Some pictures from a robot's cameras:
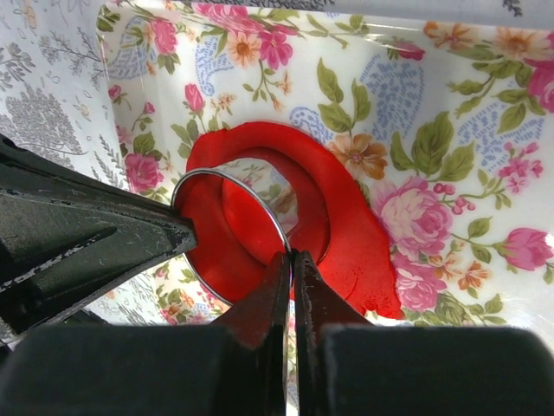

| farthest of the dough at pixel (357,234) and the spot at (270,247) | The spot at (270,247) |
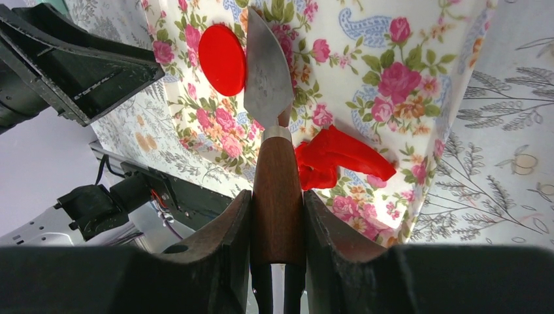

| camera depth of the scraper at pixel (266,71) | 220mm |
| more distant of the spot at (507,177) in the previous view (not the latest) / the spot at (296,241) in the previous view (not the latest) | The spot at (296,241) in the previous view (not the latest) |
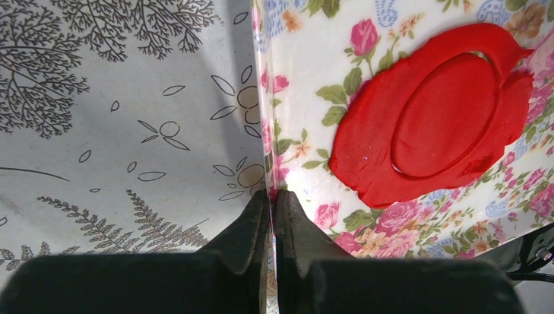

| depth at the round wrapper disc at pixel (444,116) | 159mm |
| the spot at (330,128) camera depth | 141mm |
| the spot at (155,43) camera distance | 101mm |
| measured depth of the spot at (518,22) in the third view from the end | 99mm |
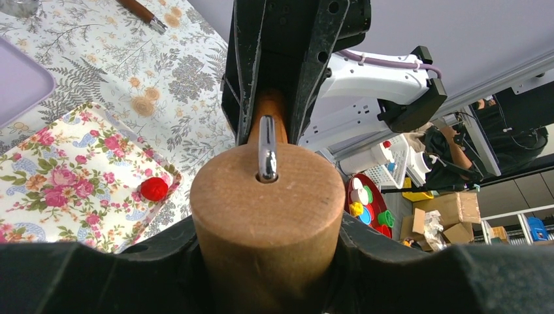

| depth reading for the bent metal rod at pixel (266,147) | 77mm |
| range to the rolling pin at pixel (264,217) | 61mm |
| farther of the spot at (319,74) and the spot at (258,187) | The spot at (319,74) |
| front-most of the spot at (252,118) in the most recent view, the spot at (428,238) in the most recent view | The spot at (252,118) in the most recent view |
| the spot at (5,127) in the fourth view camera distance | 401mm |
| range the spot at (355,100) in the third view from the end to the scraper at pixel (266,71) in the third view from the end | 72mm |
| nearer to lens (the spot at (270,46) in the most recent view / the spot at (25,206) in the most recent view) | The spot at (270,46) in the most recent view |
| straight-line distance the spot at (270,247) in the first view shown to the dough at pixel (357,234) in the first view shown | 48mm |
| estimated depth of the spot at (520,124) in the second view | 151mm |
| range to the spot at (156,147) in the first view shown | 222mm |
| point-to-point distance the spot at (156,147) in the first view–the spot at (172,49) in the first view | 61mm |
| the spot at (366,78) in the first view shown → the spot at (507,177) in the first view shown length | 57mm |
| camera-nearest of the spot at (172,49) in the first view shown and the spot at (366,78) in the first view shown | The spot at (366,78) in the first view shown |
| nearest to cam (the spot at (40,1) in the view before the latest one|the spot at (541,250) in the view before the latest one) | The spot at (40,1) in the view before the latest one |
